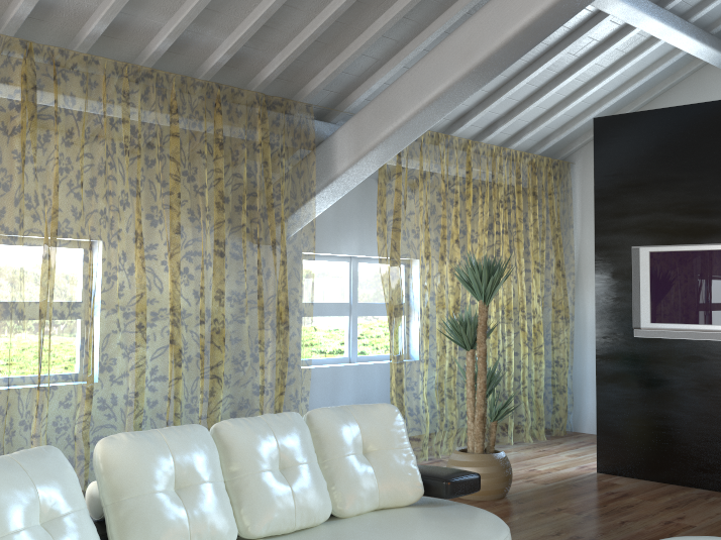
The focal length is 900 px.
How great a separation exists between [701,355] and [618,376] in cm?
63

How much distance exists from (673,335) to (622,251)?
698mm

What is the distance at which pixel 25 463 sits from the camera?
2626mm

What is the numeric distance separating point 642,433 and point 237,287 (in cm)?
576

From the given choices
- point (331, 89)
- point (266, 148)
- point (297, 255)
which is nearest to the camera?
point (331, 89)

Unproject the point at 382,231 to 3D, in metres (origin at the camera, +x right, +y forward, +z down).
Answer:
(0.38, 15.51, -0.67)

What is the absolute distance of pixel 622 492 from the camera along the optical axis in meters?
5.94

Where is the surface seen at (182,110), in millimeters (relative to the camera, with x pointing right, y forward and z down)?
(-2090, 10401, -1871)

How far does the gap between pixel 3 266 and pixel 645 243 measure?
21.5 ft

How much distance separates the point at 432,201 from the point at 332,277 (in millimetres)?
6204

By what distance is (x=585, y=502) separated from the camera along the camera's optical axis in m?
5.64

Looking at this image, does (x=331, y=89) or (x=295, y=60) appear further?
(x=331, y=89)

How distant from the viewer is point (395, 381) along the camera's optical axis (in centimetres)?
1554

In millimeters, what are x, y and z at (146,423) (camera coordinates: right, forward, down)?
(-2274, 9601, 1630)

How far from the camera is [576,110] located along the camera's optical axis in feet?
26.0

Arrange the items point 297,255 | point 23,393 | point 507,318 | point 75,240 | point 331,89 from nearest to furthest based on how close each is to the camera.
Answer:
1. point 331,89
2. point 23,393
3. point 75,240
4. point 297,255
5. point 507,318

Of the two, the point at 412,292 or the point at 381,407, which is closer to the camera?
the point at 381,407

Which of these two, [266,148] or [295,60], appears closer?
[295,60]

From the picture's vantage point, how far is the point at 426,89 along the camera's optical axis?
5.69 metres

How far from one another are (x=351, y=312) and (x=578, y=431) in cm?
253

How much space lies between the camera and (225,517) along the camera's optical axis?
306 cm

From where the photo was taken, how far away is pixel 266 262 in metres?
11.0

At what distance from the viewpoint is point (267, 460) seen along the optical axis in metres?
3.29
